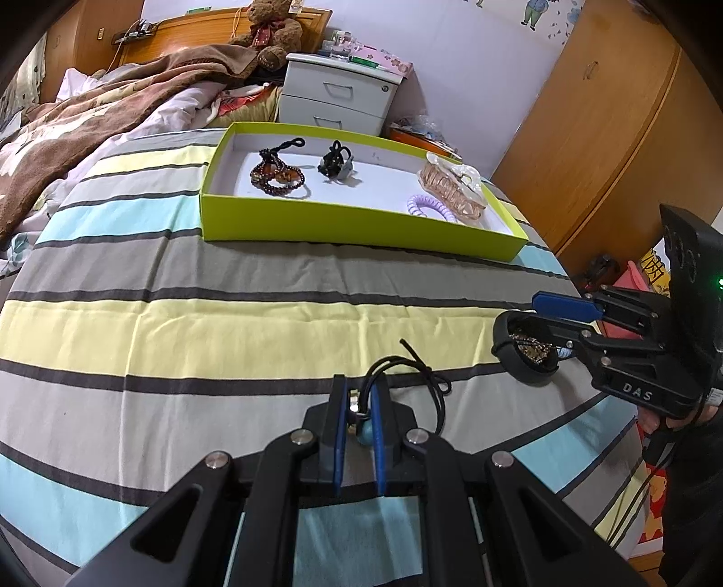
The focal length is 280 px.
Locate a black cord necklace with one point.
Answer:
[424,384]

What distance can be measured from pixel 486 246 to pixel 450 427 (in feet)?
0.523

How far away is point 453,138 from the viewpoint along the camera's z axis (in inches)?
45.33

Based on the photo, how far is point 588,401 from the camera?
17.3 cm

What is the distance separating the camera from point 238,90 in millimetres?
649

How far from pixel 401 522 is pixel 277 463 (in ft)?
0.239

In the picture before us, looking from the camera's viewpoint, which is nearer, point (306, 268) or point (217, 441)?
point (217, 441)

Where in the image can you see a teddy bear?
(270, 32)

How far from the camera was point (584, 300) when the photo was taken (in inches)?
6.15

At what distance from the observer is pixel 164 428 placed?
90mm

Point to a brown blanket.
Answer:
(104, 94)

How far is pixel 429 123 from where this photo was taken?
1.018 metres

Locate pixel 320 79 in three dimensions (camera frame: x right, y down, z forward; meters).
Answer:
(-0.126, -0.776, 0.686)

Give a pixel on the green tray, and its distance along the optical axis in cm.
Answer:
(353,221), 17.0 cm

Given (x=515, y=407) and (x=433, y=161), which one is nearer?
(x=515, y=407)

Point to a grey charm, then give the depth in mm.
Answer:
[336, 163], 224 mm

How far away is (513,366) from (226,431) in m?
0.173

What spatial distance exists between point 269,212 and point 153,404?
0.119m

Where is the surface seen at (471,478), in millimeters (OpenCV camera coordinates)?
(32, 48, 64)

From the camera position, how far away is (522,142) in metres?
0.936

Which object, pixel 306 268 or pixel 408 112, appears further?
pixel 408 112

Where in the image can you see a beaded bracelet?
(278, 179)

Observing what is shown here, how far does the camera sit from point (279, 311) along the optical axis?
0.142 m
